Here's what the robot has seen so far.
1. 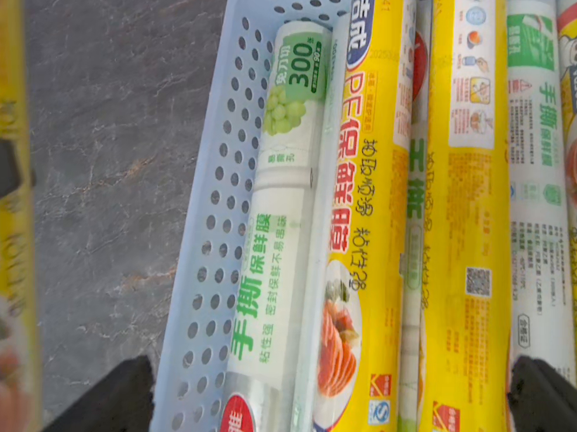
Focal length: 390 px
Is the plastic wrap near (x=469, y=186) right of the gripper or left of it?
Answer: right
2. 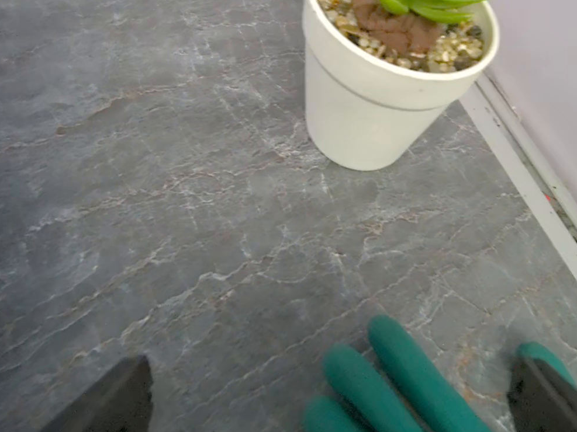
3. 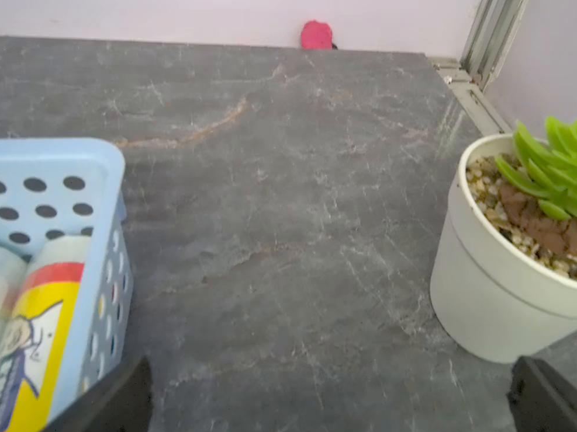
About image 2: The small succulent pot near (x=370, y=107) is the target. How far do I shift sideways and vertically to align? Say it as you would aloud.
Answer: right: two centimetres and up: three centimetres
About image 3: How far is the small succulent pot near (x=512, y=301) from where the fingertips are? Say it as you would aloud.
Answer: eleven centimetres
